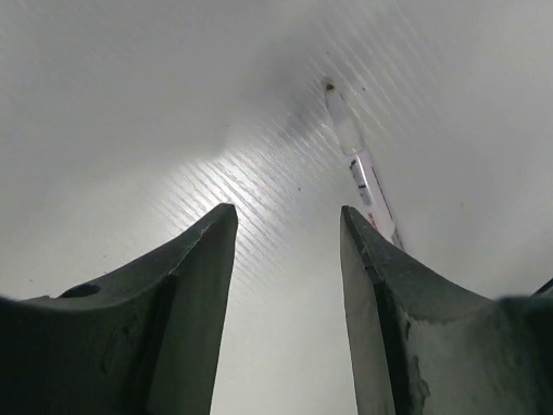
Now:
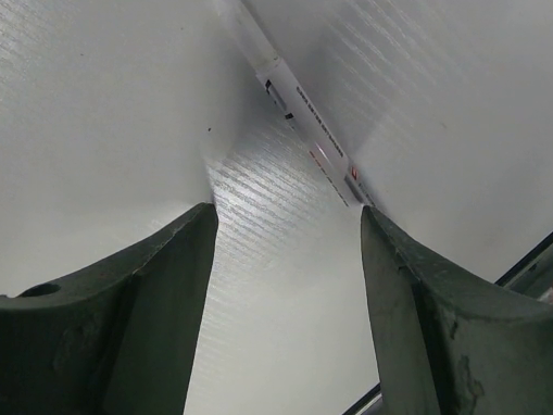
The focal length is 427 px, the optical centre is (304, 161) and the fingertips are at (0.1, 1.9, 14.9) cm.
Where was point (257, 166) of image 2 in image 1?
[329, 220]
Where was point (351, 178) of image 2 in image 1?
[395, 236]
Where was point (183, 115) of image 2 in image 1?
[285, 177]
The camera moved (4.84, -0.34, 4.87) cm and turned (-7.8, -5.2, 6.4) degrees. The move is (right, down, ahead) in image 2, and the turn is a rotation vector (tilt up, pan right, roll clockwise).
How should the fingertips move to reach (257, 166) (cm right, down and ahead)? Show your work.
Same point in image 1: (329, 220)
Lens distortion: small
Without the rotation = (329, 220) rotated by (7.8, 5.2, -6.4) degrees = (371, 157)
Disparity in x = 371 − 257 = 114 px
Pixels from centre = 371 − 304 = 67 px
Depth = (focal length × move right − pixels from centre × move ahead) ÷ disparity = (427 × 4.84 − 67 × 4.87) ÷ 114 = (2066.68 − 326.29) ÷ 114 = 1740.39 ÷ 114 = 15.3 cm
Right of the camera = (x − centre x) × depth ÷ focal length = (257 − 304) × 15.3 ÷ 427 = -1.7 cm
Down from the camera = (y − centre y) × depth ÷ focal length = (166 − 161) × 15.3 ÷ 427 = 0.2 cm
From the fingertips = (right, down, depth) − fingertips = (-1.7, 0.2, 15.3) − (0.1, 1.9, 14.9) = (-1.8, -1.7, 0.4) cm
Between the fingers? no
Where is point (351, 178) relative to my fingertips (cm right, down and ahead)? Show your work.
Same point in image 1: (395, 236)
Lens distortion: small
Without the rotation = (395, 236) rotated by (7.8, 5.2, -6.4) degrees = (440, 165)
Disparity in x = 440 − 351 = 89 px
Pixels from centre = 440 − 304 = 136 px
Depth = (focal length × move right − pixels from centre × move ahead) ÷ disparity = (427 × 4.84 − 136 × 4.87) ÷ 89 = (2066.68 − 662.32) ÷ 89 = 1404.36 ÷ 89 = 15.8 cm
Right of the camera = (x − centre x) × depth ÷ focal length = (351 − 304) × 15.8 ÷ 427 = 1.7 cm
Down from the camera = (y − centre y) × depth ÷ focal length = (178 − 161) × 15.8 ÷ 427 = 0.6 cm
From the fingertips = (right, down, depth) − fingertips = (1.7, 0.6, 15.8) − (0.1, 1.9, 14.9) = (1.6, -1.3, 0.9) cm
Between the fingers? no
